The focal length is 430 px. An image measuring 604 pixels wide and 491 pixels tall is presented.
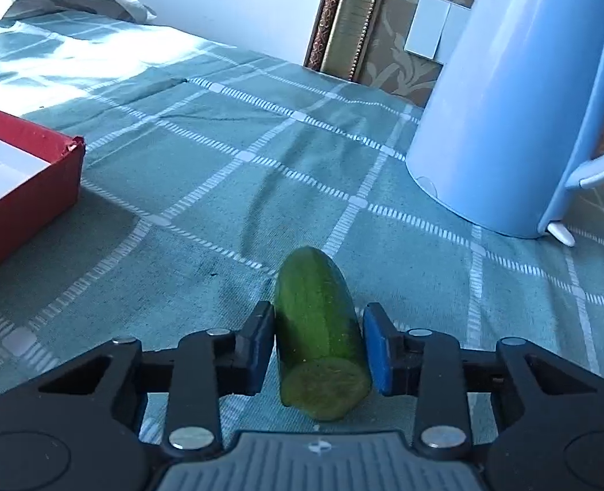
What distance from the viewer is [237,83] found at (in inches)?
16.92

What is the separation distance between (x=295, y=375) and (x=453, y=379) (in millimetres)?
54

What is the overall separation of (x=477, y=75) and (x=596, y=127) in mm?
101

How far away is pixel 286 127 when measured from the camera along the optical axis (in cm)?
36.3

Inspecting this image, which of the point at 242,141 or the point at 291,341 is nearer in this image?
the point at 291,341

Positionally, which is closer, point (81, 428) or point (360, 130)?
point (81, 428)

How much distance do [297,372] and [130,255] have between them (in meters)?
0.124

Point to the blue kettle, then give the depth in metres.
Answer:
(523,85), 0.260 metres

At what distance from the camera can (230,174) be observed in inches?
11.35

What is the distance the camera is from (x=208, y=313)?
18.8 cm

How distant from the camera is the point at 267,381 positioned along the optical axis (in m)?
0.167

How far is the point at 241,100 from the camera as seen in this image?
0.396 meters

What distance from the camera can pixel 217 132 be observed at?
0.333m

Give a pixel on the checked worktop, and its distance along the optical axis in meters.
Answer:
(219, 149), 0.312 meters

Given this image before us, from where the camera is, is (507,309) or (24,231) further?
(507,309)

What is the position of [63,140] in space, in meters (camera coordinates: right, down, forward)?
(-0.135, -0.056, 0.211)

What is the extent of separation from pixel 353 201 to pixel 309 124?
0.390ft

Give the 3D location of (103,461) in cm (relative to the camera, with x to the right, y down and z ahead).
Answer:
(-2.6, 2.9, 4.7)

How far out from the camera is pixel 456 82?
0.305 metres
